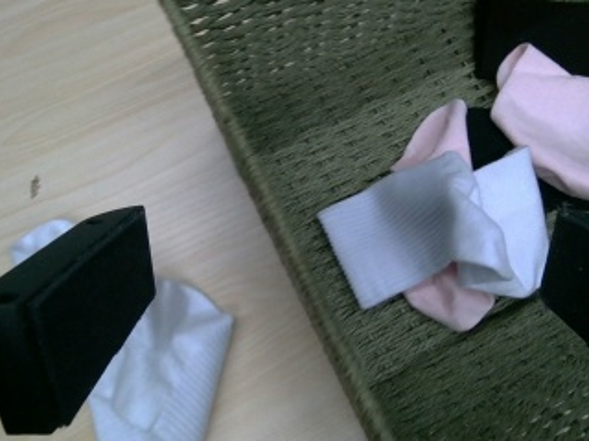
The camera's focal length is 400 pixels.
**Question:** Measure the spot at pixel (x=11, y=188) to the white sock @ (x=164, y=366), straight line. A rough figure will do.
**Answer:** about 162mm

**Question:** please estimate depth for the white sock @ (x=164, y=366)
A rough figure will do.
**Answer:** about 258mm

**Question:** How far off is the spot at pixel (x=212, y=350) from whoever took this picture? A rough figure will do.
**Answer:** about 257mm

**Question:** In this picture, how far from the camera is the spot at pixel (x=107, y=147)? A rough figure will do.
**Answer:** about 289mm

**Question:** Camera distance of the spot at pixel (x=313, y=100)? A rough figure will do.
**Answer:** about 288mm

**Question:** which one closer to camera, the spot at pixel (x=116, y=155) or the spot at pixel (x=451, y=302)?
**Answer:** the spot at pixel (x=451, y=302)

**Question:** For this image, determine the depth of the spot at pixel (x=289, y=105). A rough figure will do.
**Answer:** about 287mm

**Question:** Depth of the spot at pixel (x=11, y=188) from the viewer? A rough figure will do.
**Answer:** about 284mm

